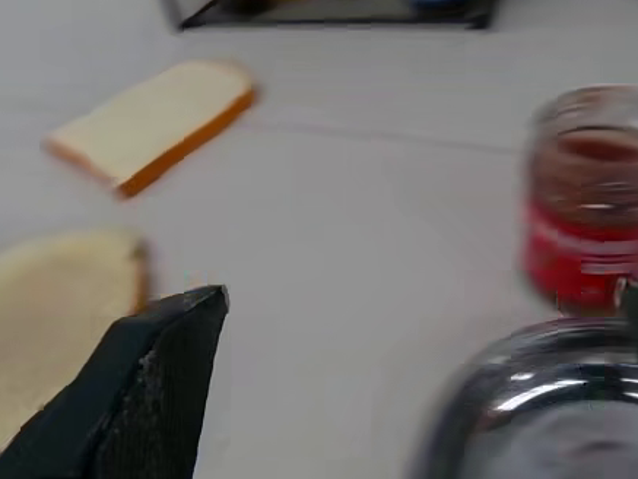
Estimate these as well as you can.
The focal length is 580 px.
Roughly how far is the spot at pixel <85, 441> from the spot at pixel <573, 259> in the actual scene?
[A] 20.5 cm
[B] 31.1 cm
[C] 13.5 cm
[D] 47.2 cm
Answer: A
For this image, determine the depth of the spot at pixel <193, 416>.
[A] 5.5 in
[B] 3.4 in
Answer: B
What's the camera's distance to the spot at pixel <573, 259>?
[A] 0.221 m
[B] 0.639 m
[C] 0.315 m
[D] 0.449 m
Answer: A
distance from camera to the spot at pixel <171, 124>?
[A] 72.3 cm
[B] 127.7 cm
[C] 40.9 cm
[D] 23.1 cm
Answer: C
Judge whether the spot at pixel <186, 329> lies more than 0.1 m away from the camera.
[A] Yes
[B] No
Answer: B
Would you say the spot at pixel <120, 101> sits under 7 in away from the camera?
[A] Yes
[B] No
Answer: B
